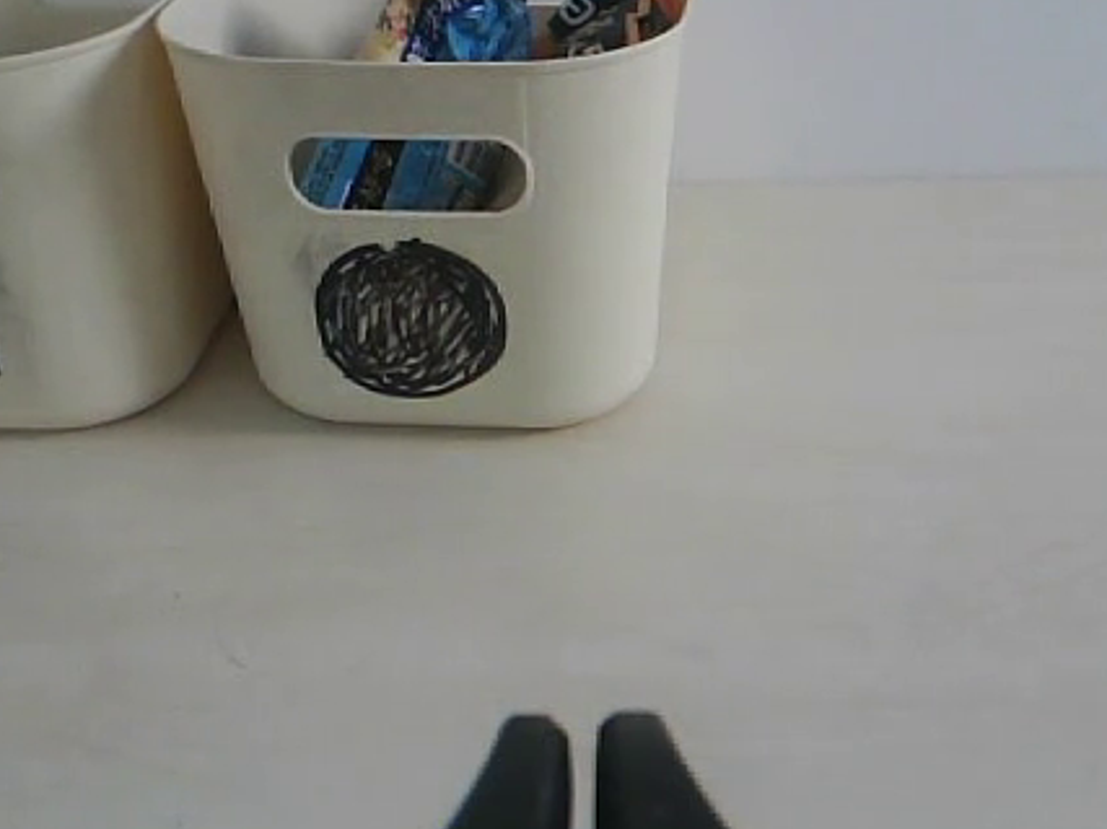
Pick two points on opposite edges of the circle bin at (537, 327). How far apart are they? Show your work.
Actual size ≈ 15.7 cm
Edges: (200, 160), (670, 160)
Size in the image = 670 - 200 = 470 px
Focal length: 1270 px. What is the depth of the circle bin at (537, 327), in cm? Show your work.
Distance = focal length × actual size / size in the image = 1270 × 15.7 / 470 = 42.4 cm
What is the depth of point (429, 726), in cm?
36.0
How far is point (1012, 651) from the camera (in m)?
0.382
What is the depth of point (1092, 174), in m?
0.673
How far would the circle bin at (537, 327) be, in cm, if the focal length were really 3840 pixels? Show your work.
Distance = focal length × actual size / size in the image = 3840 × 15.7 / 470 = 128.3 cm
